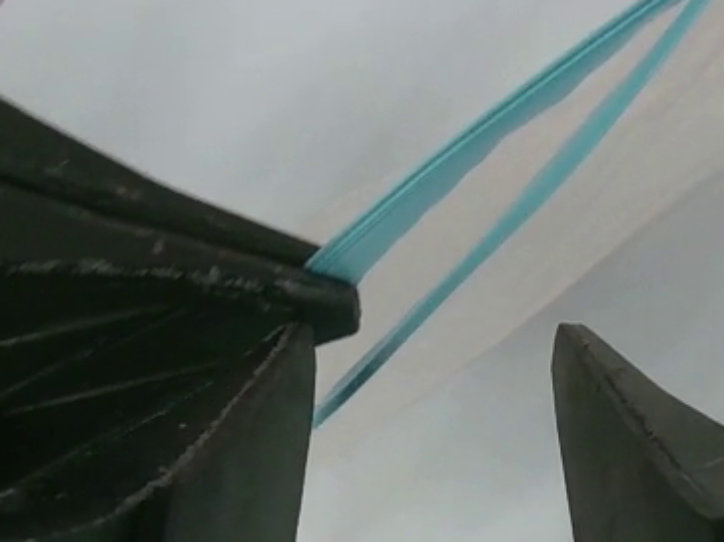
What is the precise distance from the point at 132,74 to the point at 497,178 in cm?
26.4

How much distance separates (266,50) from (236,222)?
32.6 cm

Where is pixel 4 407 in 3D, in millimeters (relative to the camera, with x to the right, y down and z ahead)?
(-65, 25, 146)

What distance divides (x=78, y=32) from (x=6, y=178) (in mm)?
456

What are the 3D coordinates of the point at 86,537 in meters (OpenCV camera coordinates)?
(-0.021, 0.021, 0.061)

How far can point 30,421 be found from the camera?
0.150 metres

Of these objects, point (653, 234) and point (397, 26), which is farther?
point (397, 26)

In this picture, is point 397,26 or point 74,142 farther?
point 397,26

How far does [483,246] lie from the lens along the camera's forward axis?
0.349 metres

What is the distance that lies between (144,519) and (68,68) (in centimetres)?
51.8

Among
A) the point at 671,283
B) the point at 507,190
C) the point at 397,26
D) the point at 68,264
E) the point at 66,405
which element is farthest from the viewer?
the point at 397,26

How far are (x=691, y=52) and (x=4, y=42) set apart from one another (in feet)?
1.531

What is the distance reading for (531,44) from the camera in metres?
0.374

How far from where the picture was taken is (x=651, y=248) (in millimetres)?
314

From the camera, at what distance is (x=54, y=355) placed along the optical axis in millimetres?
142

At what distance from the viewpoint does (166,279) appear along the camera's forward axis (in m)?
0.137

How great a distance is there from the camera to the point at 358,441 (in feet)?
1.143

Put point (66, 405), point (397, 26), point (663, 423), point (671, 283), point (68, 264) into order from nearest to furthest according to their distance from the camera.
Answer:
1. point (663, 423)
2. point (68, 264)
3. point (66, 405)
4. point (671, 283)
5. point (397, 26)

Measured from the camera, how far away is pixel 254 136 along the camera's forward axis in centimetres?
43.9

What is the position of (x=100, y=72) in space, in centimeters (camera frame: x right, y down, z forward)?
(-16.3, -12.4, 51.9)

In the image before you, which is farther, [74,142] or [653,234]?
[653,234]

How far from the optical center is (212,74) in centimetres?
47.0

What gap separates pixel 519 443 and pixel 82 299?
221mm
